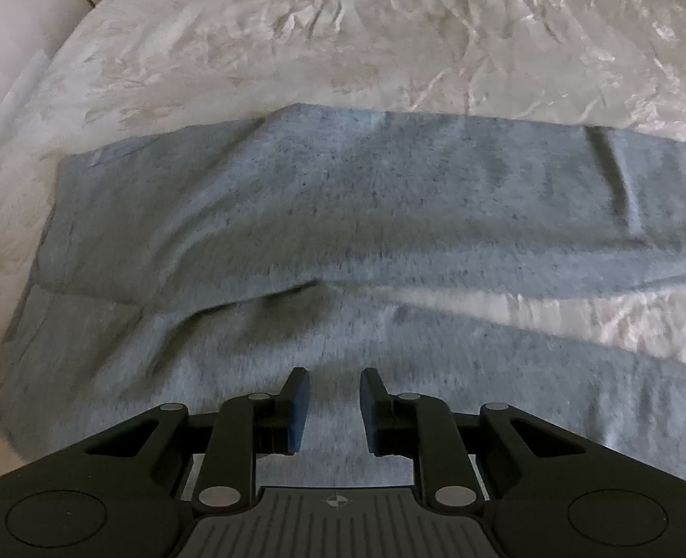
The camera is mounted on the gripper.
Is the camera closer to the crinkled white bedspread at <394, 9> than to pixel <506, 233>? -> no
Given pixel <527, 196> and pixel <471, 422>, return the one farther from the camera. -> As for pixel <527, 196> and pixel <471, 422>, the farther away is pixel <527, 196>.
Is pixel <285, 145> in front of pixel <374, 341>, as seen from the camera? -> no
What distance separates pixel <270, 217> from the camera in centimeters? -> Pixel <270, 217> has a depth from the camera of 33.6 cm.
From the camera, how far is pixel <84, 299> in centimeters? -> From the viewpoint of this photo, pixel <84, 299> is 33.5 cm away.
Please determine how far apart pixel <84, 299> and the crinkled white bedspread at <394, 9> are. Answer in centimeters. -> The distance of pixel <84, 299> from the crinkled white bedspread at <394, 9> is about 50.8 cm.
Say how far pixel <471, 422> is from pixel <527, 196>. Answer in centimeters. -> The direct distance between pixel <471, 422> and pixel <527, 196> works out to 30.1 cm.
